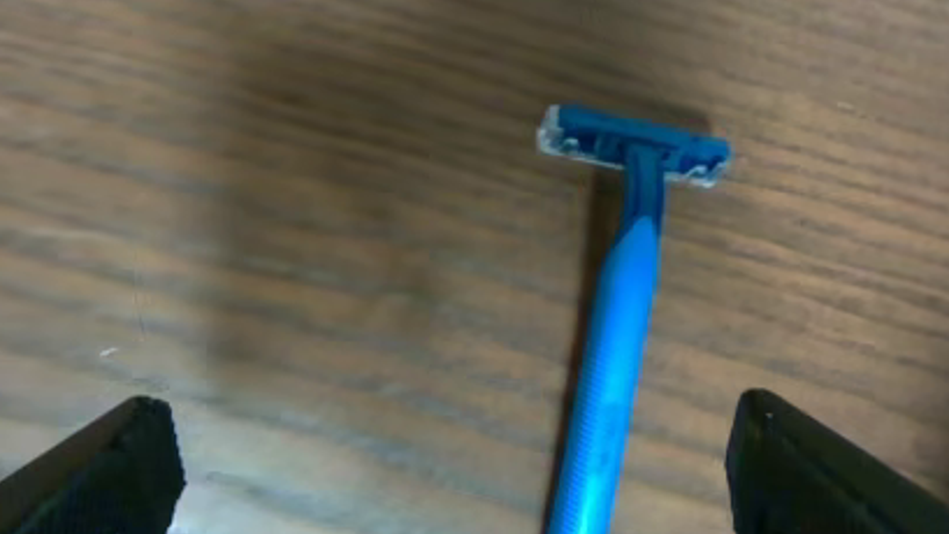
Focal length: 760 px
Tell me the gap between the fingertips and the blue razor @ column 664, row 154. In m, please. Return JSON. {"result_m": 0.095}
